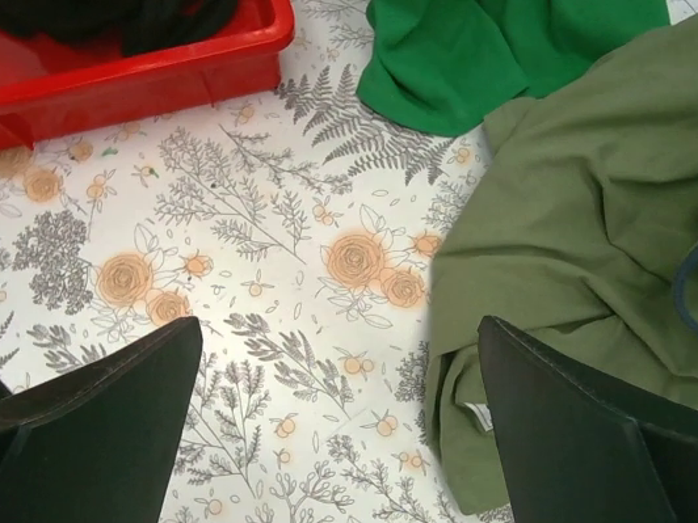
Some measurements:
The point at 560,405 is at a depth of 0.094 meters.
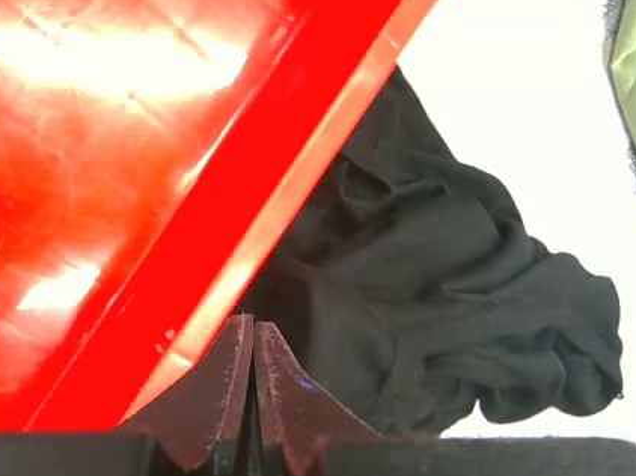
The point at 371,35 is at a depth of 0.237 meters.
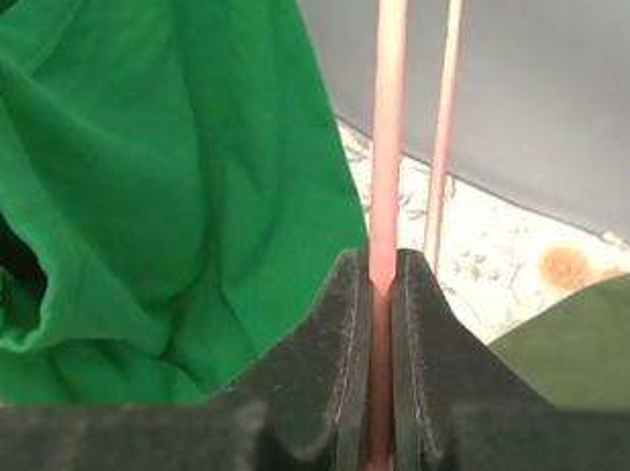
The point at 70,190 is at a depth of 0.317 meters.
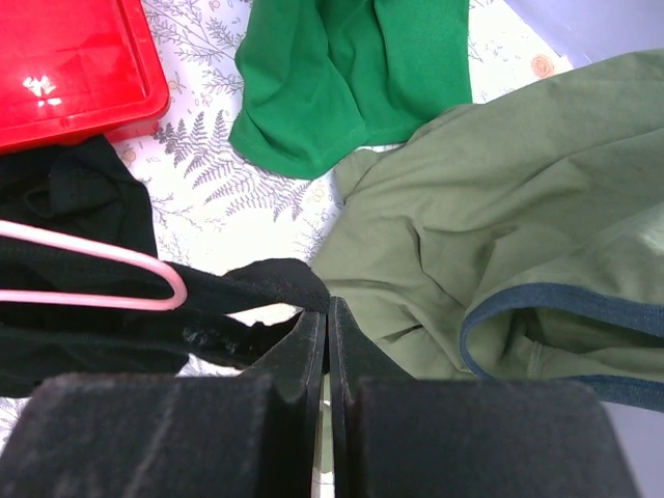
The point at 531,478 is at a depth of 0.030 meters.
